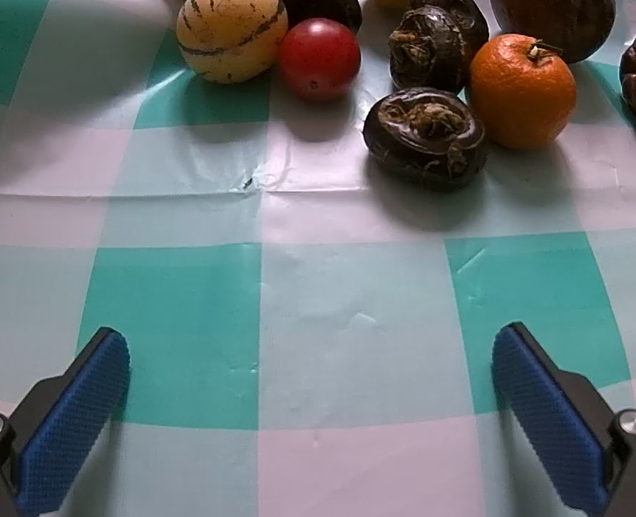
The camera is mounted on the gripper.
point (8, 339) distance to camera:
11.5 cm
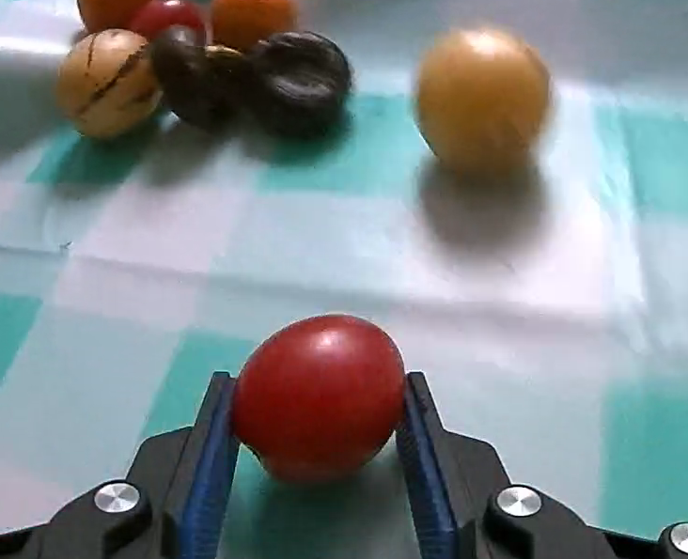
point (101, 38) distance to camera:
19.9 cm
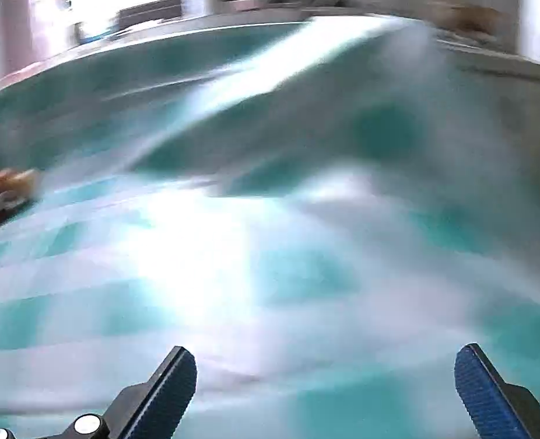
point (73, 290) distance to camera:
24.7 cm
